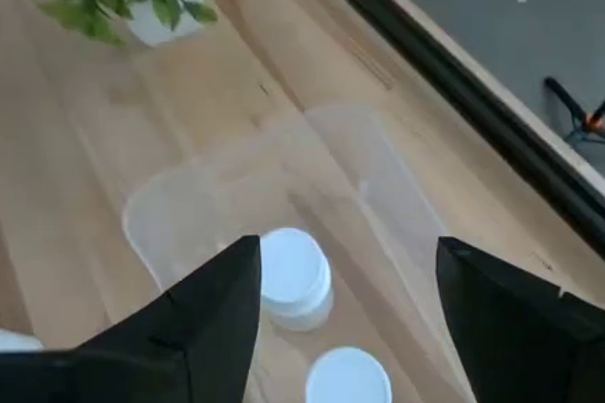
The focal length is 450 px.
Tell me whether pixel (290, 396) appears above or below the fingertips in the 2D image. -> below
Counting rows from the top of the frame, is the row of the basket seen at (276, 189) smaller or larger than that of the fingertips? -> smaller
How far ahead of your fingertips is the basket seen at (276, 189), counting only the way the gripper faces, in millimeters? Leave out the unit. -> 194
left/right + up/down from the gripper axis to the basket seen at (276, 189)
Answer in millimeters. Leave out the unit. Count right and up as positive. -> -37, -62
